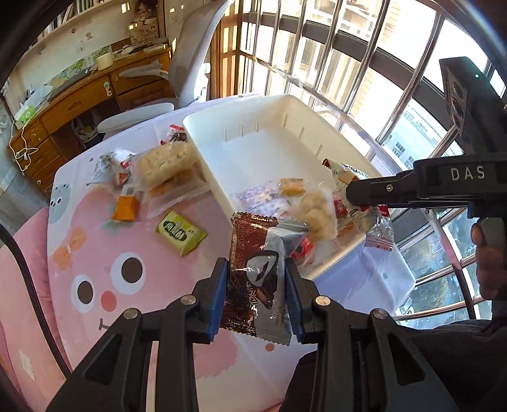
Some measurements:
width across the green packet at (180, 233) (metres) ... 0.043
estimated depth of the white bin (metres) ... 0.377
